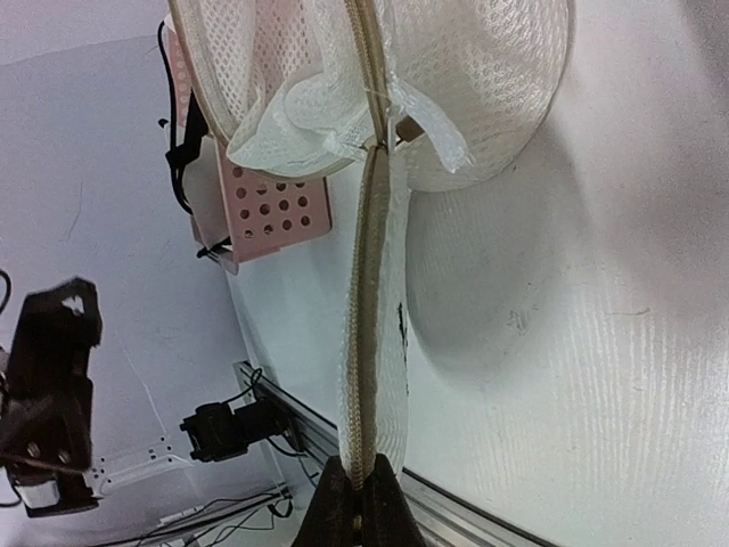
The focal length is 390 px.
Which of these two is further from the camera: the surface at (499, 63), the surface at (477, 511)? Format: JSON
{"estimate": "surface at (477, 511)"}

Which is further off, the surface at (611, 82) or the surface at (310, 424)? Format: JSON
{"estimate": "surface at (310, 424)"}

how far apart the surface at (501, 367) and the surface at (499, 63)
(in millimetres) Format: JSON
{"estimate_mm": 143}

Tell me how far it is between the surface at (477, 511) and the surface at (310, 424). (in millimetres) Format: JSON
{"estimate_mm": 288}

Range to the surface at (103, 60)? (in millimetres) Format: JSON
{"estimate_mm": 627}

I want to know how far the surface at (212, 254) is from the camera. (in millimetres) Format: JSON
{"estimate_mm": 340}

